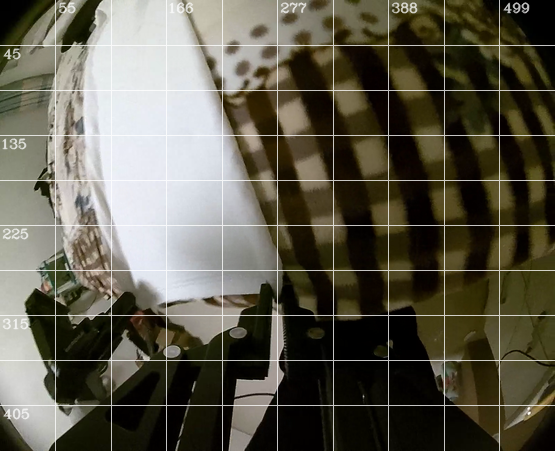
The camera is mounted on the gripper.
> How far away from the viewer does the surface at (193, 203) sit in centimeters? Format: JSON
{"value_cm": 13.9}
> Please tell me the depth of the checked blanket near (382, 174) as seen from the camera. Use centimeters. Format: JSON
{"value_cm": 9.3}
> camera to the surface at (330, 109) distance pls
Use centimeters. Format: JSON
{"value_cm": 9.4}
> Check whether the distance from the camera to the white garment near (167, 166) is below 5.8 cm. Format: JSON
{"value": false}
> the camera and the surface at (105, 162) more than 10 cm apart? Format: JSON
{"value": true}
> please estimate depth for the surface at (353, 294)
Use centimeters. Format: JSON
{"value_cm": 12.0}
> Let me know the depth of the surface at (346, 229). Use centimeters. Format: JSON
{"value_cm": 11.1}
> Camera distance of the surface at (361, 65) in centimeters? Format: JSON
{"value_cm": 7.7}
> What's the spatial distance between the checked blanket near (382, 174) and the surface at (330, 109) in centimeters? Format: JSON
{"value_cm": 4.2}
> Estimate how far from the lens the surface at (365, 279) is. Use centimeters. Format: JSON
{"value_cm": 11.4}
